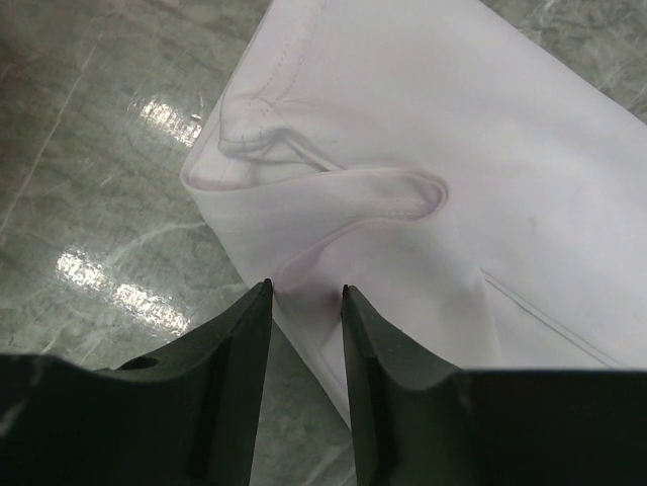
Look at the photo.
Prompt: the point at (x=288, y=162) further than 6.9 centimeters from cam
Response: Yes

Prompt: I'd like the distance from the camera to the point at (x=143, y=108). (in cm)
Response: Somewhere near 15.4 centimeters.

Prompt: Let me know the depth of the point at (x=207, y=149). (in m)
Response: Depth: 0.155 meters.

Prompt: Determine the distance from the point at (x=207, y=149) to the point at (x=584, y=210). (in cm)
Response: approx 17.3 centimeters

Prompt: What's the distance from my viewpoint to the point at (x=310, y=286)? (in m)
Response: The camera is 0.162 meters from the point at (x=310, y=286).

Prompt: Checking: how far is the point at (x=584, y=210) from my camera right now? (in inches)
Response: The depth is 7.3 inches.

